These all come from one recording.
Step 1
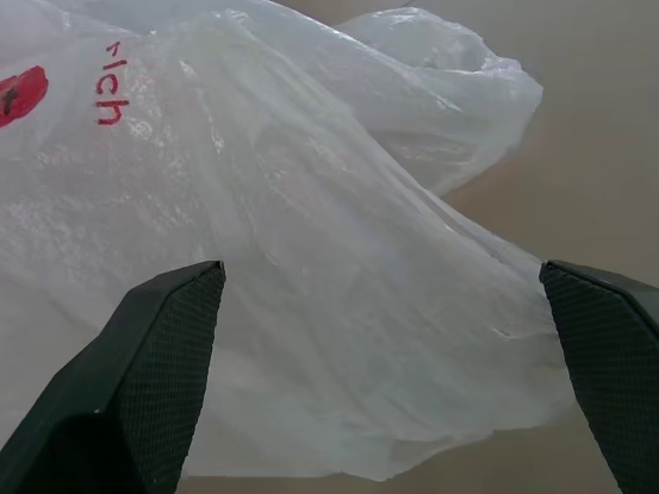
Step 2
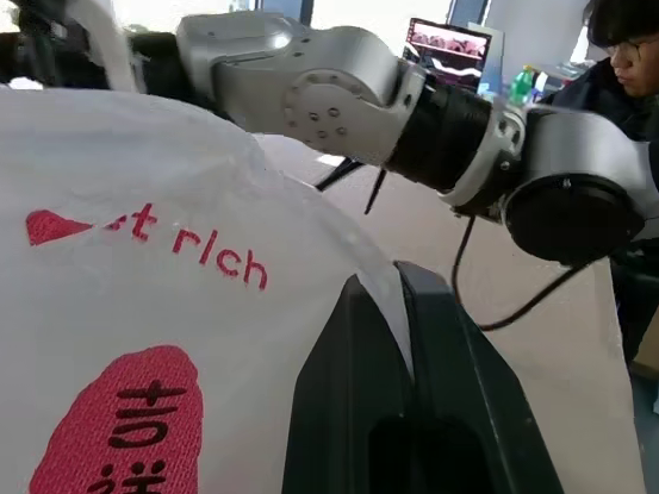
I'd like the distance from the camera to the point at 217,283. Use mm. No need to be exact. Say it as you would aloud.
One hundred nine millimetres.
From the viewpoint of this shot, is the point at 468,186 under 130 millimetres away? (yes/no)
No.
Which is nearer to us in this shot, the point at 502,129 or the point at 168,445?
The point at 168,445.
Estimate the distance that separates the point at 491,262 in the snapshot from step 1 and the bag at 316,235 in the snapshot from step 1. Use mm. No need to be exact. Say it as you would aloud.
Forty millimetres.
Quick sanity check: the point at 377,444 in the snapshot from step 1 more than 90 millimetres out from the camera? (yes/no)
Yes.
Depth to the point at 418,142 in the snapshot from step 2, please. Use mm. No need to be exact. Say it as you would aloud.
Two hundred forty-six millimetres.
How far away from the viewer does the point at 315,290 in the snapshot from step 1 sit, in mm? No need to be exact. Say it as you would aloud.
One hundred twelve millimetres.
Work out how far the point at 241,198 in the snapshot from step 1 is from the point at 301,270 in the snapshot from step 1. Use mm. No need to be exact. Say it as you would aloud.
Twenty-six millimetres.
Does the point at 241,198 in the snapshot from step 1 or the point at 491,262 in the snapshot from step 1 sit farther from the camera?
The point at 241,198 in the snapshot from step 1.
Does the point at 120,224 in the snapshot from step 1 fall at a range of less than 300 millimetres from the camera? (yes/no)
Yes.
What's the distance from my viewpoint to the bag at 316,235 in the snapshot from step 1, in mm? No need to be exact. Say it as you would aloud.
One hundred twelve millimetres.
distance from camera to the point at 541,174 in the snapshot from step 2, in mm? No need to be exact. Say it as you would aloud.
Two hundred thirty-one millimetres.
